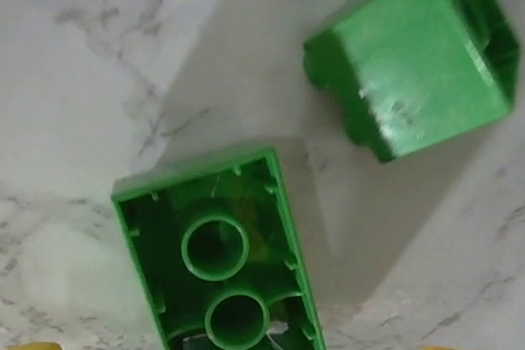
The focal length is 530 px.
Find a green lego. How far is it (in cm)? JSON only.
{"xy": [418, 59], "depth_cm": 9.8}
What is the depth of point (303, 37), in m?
0.118
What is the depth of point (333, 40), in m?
0.104
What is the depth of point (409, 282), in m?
0.136
